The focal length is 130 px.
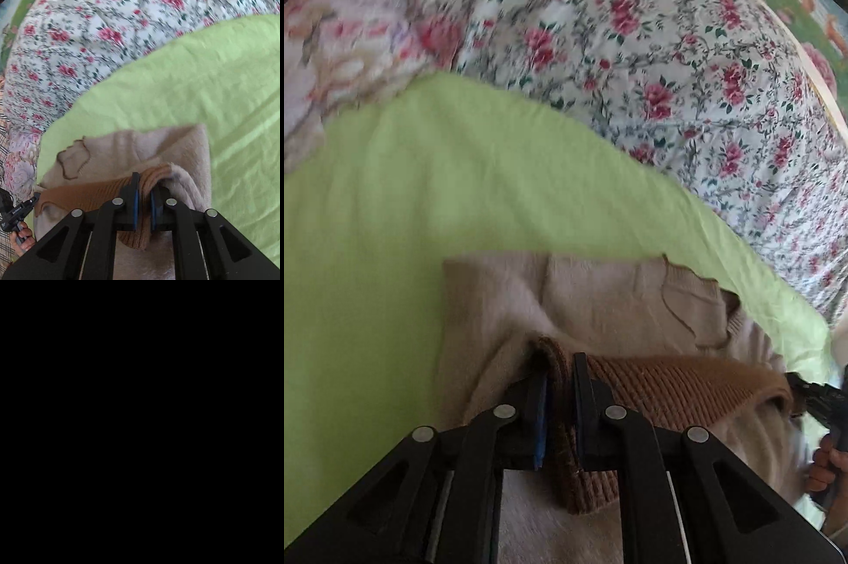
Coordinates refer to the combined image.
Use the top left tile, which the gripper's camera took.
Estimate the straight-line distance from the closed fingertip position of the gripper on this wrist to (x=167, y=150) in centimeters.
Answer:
3.8

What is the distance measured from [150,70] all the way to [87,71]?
0.166 m

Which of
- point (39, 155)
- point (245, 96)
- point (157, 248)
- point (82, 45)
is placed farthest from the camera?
point (39, 155)

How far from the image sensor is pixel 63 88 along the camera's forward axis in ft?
1.003

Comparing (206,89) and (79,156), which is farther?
(79,156)

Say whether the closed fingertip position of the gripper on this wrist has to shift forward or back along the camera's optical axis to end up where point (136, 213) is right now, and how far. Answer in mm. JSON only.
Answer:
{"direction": "back", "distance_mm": 58}

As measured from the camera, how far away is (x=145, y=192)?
0.305 feet

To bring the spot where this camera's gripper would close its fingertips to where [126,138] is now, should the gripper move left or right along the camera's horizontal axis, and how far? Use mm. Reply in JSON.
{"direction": "left", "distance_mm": 22}

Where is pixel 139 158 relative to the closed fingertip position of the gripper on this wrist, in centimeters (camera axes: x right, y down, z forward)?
(-0.5, -1.5, 3.1)

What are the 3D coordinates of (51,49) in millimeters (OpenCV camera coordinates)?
(-209, -213, 203)

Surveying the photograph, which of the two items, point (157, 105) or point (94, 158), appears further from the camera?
point (94, 158)

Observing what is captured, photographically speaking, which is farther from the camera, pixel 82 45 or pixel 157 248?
pixel 82 45

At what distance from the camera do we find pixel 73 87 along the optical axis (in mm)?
305

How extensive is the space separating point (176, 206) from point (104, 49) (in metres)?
0.296

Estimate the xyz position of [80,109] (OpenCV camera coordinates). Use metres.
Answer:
(-0.153, -0.078, 0.307)

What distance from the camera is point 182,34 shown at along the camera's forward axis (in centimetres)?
18.0

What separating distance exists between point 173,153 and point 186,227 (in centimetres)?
8.3

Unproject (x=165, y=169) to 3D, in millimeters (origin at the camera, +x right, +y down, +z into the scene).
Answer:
(21, 24, 104)

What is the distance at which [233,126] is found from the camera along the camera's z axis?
10.9 centimetres

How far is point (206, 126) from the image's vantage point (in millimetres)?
130

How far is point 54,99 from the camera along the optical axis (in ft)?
1.083

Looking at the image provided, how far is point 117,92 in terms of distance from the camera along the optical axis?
0.237 m

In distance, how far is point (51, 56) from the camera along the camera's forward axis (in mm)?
216

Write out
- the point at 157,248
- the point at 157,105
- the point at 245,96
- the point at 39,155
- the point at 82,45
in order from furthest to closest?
the point at 39,155, the point at 82,45, the point at 157,105, the point at 245,96, the point at 157,248

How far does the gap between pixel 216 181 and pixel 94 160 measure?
186 millimetres

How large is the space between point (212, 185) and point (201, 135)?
52 millimetres
